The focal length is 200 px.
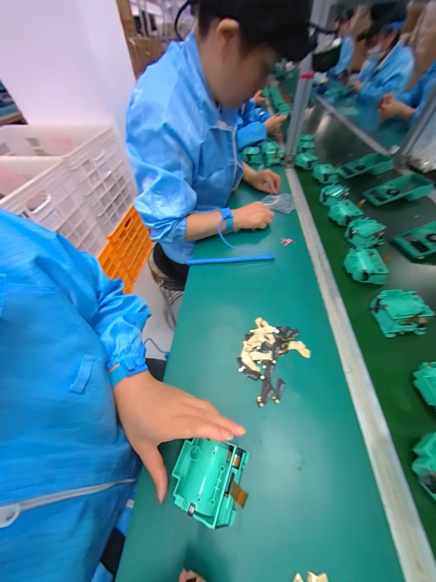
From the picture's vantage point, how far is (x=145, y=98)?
387mm

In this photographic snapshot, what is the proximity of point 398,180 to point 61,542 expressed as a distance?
43.57 inches

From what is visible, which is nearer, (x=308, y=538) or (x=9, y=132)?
(x=308, y=538)

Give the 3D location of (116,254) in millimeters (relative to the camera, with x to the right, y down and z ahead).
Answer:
(-619, -220, 1211)

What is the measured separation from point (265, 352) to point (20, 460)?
30.8 cm

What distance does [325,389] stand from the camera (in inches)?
12.93

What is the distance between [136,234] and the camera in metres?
1.434

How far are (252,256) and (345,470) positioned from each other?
16.18 inches

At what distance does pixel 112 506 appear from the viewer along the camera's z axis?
0.750ft

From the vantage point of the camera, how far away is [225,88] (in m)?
0.478

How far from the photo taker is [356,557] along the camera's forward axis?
8.52 inches

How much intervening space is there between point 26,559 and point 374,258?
2.146ft

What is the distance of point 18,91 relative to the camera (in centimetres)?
103.1

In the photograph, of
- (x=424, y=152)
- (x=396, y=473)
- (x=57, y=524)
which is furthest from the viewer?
(x=424, y=152)

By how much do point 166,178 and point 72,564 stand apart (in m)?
0.544

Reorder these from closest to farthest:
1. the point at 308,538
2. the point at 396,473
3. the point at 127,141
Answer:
the point at 308,538
the point at 396,473
the point at 127,141

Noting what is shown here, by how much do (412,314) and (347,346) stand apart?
0.408ft

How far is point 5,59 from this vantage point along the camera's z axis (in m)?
0.958

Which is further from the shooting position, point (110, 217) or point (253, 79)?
point (110, 217)

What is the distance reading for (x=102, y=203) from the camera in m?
1.057

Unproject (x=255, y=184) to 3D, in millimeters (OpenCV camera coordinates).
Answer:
(138, -389, 727)

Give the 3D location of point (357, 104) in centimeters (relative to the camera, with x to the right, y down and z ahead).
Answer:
(132.4, -177.0, 188.9)

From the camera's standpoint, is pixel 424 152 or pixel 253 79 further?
pixel 424 152
